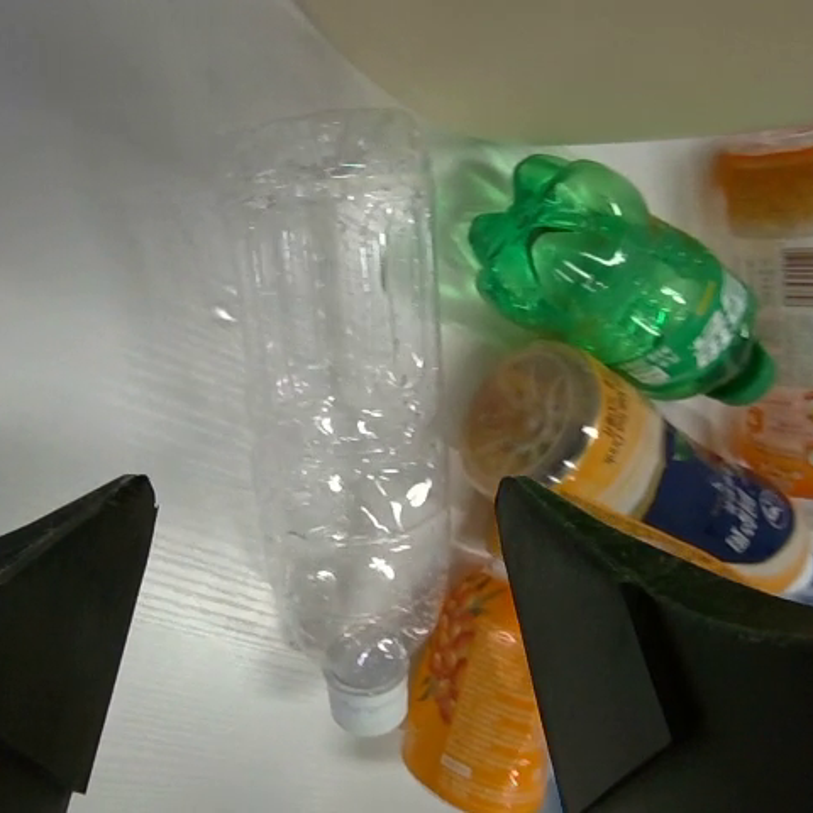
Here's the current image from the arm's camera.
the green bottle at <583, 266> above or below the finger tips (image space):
above
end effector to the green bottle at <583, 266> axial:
9.4 cm
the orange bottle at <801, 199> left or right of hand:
right
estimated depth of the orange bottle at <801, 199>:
26.5 cm
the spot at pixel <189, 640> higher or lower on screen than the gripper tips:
lower
